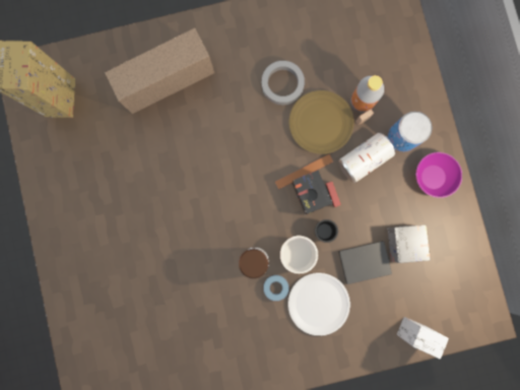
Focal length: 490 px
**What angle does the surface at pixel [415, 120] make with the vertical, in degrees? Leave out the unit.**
90

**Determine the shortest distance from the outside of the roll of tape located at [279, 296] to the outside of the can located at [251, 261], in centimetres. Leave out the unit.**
1.9

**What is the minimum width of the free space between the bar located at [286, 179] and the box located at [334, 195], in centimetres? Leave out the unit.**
4.1

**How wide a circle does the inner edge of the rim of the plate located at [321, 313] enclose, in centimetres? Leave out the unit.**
13.8

